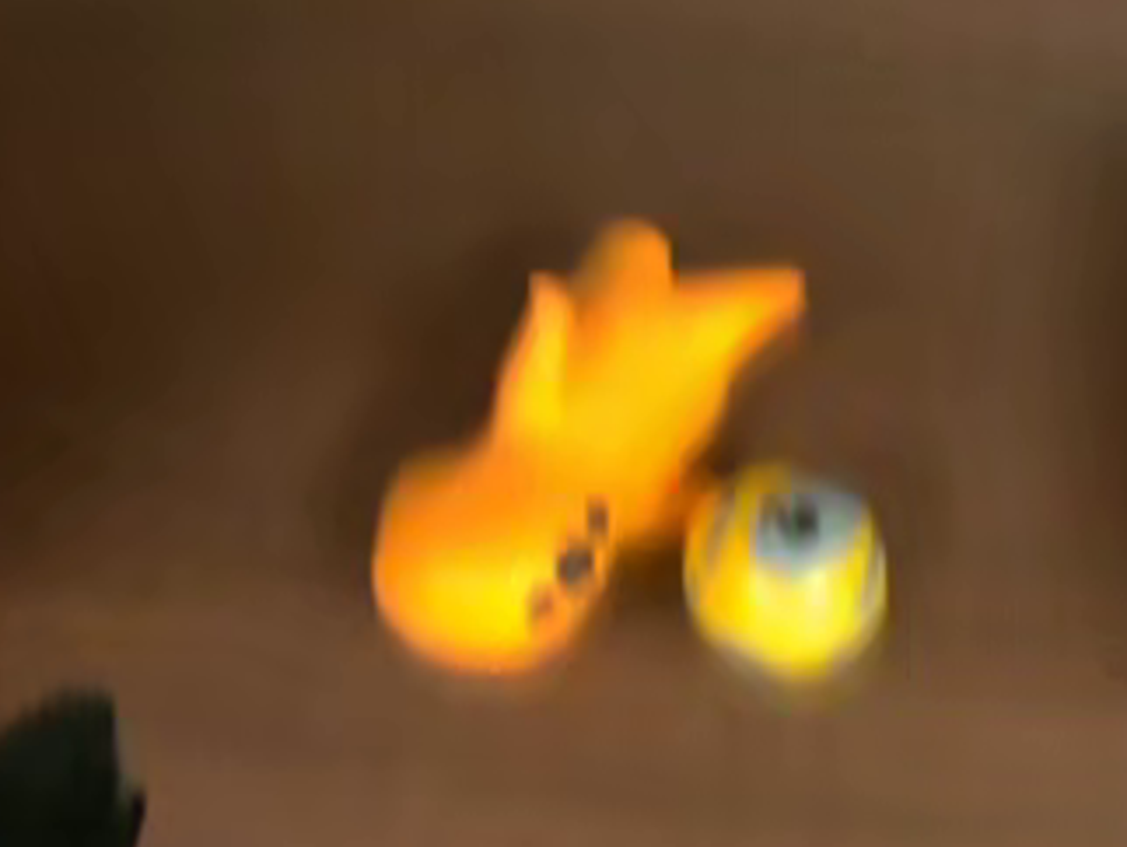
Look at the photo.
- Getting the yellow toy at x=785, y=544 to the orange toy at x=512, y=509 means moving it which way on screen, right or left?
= left
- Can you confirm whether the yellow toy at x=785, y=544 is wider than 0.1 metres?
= no
